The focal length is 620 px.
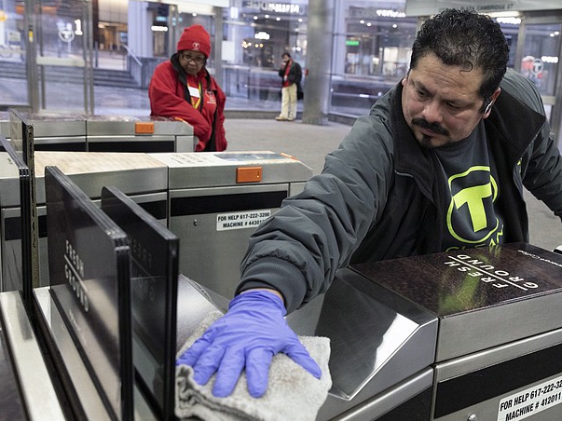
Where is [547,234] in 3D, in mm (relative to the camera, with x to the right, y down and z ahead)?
(2042, 182, 4756)

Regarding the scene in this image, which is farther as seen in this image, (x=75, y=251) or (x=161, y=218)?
(x=161, y=218)

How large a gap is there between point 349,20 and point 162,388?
1300 cm

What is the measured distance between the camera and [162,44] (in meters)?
11.6

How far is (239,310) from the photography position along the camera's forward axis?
922 millimetres

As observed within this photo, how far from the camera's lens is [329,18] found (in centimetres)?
1267

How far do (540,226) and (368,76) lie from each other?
8.40 metres

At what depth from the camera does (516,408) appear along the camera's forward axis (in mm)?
1186

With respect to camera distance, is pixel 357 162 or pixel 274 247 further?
pixel 357 162

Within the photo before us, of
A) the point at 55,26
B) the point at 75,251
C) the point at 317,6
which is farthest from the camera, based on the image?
the point at 317,6

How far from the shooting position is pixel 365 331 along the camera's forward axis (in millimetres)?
1017

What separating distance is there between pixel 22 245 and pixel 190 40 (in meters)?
3.05

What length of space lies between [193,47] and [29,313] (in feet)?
10.2

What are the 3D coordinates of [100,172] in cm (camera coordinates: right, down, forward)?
(-62, -13, 214)

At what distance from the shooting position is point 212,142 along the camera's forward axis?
4268mm

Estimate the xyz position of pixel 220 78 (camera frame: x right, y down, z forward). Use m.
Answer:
(-1.16, -2.52, 12.02)

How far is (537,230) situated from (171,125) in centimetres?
294

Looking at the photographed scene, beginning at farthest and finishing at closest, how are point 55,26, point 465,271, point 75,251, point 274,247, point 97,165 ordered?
point 55,26
point 97,165
point 465,271
point 274,247
point 75,251

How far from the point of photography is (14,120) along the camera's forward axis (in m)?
1.90

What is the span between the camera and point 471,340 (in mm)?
1063

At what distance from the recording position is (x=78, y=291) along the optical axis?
2.68 ft

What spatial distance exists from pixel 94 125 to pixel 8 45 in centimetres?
746

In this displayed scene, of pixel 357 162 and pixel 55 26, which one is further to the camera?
pixel 55 26
